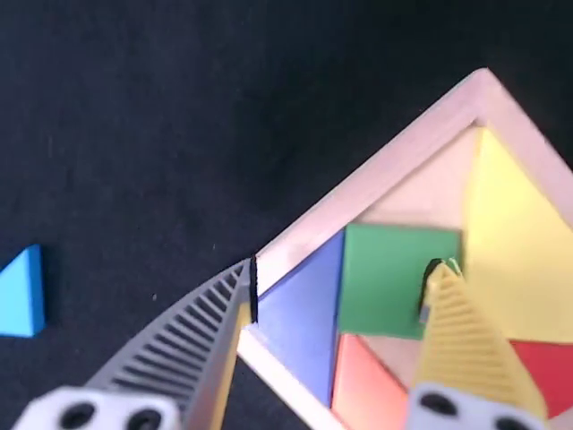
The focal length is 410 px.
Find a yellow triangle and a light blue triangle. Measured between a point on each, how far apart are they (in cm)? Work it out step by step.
Yellow triangle: pixel (519, 233), depth ~ 12.7 cm
Light blue triangle: pixel (22, 290), depth ~ 14.7 cm
Difference in the image plane ~ 16.8 cm
Depth difference = 14.7 - 12.7 = 2.0 cm
Total distance = sqrt(difference in the image plane**2 + depth difference**2) = sqrt(16.8**2 + 2.0**2) = 16.9 cm
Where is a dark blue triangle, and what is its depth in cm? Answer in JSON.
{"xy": [300, 309], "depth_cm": 13.9}
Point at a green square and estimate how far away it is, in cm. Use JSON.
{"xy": [385, 279], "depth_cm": 13.3}
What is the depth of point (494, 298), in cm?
13.2
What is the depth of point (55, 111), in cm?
13.9
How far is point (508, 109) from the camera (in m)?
0.118
